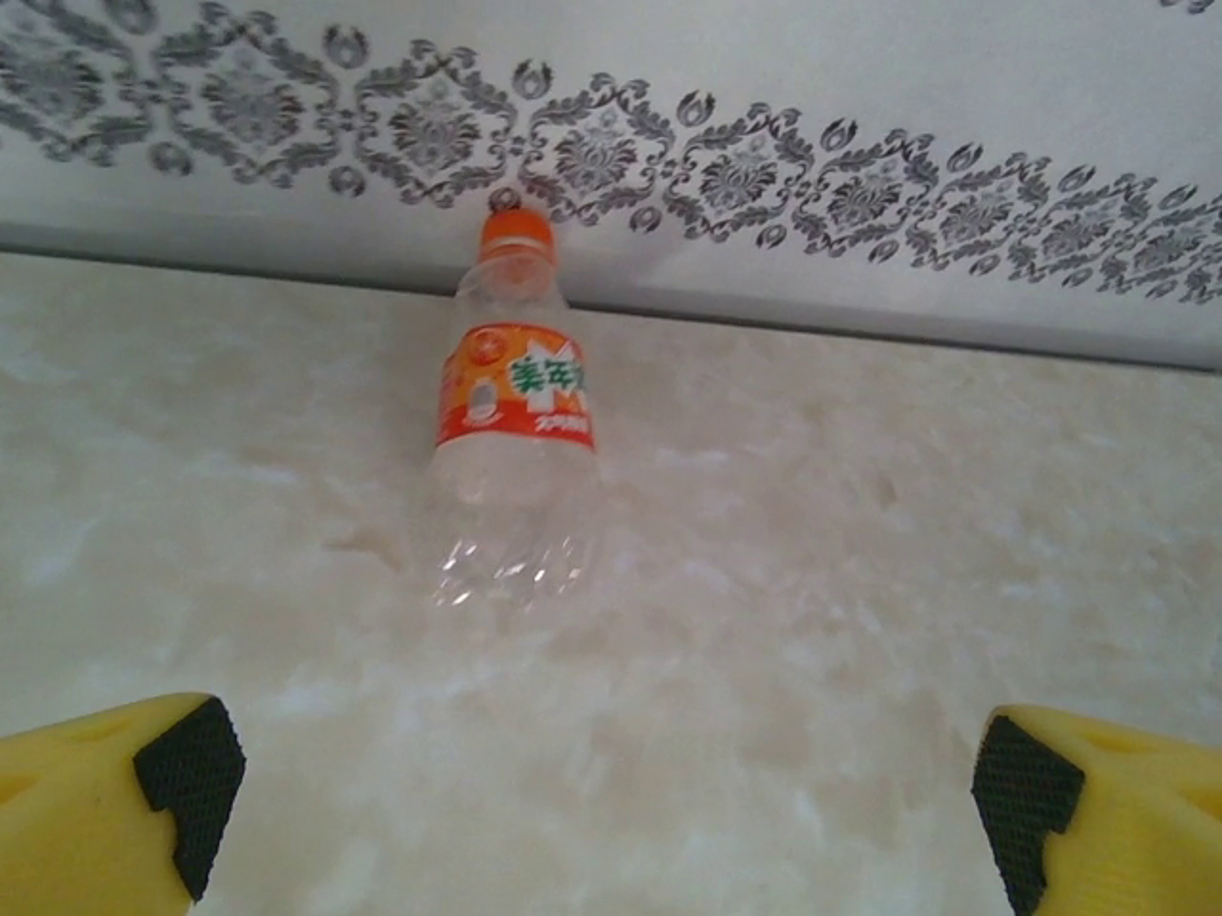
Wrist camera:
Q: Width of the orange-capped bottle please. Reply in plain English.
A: Somewhere near 1.9 inches.
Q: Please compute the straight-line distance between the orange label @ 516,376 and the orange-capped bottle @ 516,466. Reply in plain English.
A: Looks like 1.2 inches.
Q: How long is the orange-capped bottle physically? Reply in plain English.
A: I'd say 6.0 inches.
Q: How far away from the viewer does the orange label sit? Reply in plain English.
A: The depth is 9.7 inches.
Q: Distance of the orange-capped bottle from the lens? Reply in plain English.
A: I'd say 9.6 inches.
